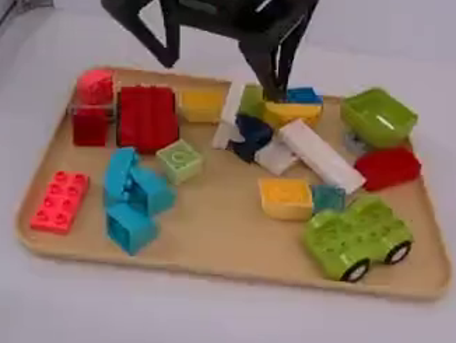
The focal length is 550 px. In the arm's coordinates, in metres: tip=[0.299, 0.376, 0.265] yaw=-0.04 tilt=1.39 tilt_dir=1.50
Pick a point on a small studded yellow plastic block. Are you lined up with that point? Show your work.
Small studded yellow plastic block: at (284, 195)
Spot straight below the gripper: below the picture
Offset right in the picture ≈ 0.087 m
Offset up in the picture ≈ 0.308 m
Picture right, in the arm's axes = (cos(yaw), sin(yaw)) = (cos(-0.04), sin(-0.04)) = (0.999, -0.040)
Picture up, in the arm's axes = (-sin(yaw), cos(yaw)) = (0.040, 0.999)
Move = offset right * picture right + offset up * picture up = 0.087 * (0.999, -0.040) + 0.308 * (0.040, 0.999) = (0.099, 0.304) m
Goal = tip + move = (0.299, 0.376) + (0.099, 0.304) = (0.398, 0.680) m
Length of the move = sqrt(0.099^2 + 0.304^2) = 0.320 m
Lined up (within 0.02 m)? 0.320 >= 0.02, so no
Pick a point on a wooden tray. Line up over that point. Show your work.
Wooden tray: at (216, 233)
Spot straight below the gripper: below the picture
Offset right in the picture ≈ 0.027 m
Offset up in the picture ≈ 0.274 m
Picture right, in the arm's axes = (cos(yaw), sin(yaw)) = (cos(-0.04), sin(-0.04)) = (0.999, -0.040)
Picture up, in the arm's axes = (-sin(yaw), cos(yaw)) = (0.040, 0.999)
Move = offset right * picture right + offset up * picture up = 0.027 * (0.999, -0.040) + 0.274 * (0.040, 0.999) = (0.038, 0.273) m
Goal = tip + move = (0.299, 0.376) + (0.038, 0.273) = (0.337, 0.649) m
Length of the move = sqrt(0.038^2 + 0.273^2) = 0.276 m
Lined up already (within 0.02 m)? 0.276 >= 0.02, so no
